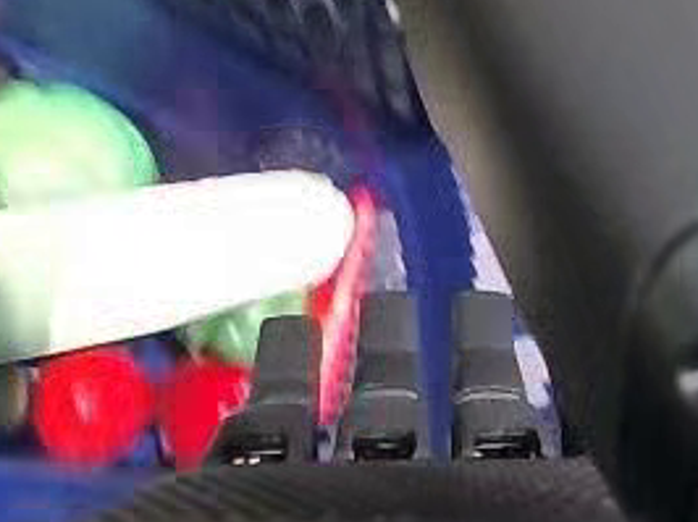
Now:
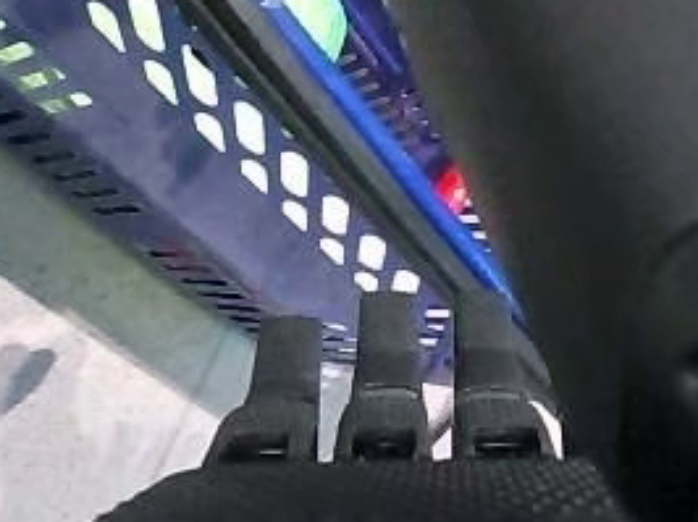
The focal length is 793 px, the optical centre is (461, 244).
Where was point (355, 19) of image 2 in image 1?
[161, 130]
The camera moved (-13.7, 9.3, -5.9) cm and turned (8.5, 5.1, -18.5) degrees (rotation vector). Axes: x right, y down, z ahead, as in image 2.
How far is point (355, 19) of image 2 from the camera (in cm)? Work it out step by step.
Same point in image 1: (161, 130)
Lens distortion: small
Corrected for the turn = (161, 130) rotated by (-8.5, -5.1, 18.5) degrees = (120, 143)
Disparity in x = 120 - 355 = -235 px
Pixels from centre = 120 - 461 = -341 px
Depth = (focal length * move right - pixels from centre * move ahead) / disparity = (793 * (-13.7) - (-341) * (-5.9)) / (-235) = (-10864.1 - 2011.9) / (-235) = -12876 / (-235) = 54.8 cm
